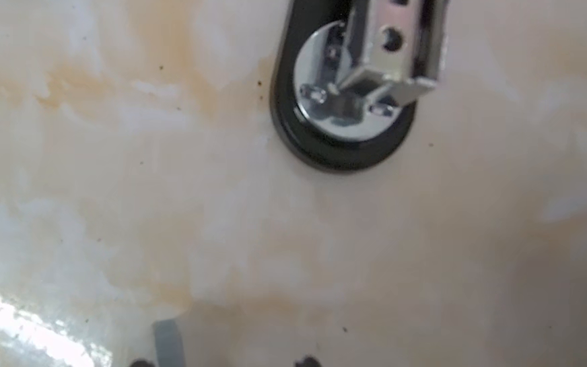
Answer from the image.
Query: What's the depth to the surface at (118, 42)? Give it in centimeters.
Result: 11.4 centimeters
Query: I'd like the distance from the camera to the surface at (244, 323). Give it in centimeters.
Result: 11.9 centimeters
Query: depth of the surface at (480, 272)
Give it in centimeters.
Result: 12.9 centimeters
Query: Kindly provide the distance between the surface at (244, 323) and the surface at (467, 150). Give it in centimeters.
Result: 7.2 centimeters
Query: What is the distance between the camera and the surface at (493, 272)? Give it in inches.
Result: 5.1 inches
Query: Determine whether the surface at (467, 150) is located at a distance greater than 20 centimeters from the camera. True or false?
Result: False
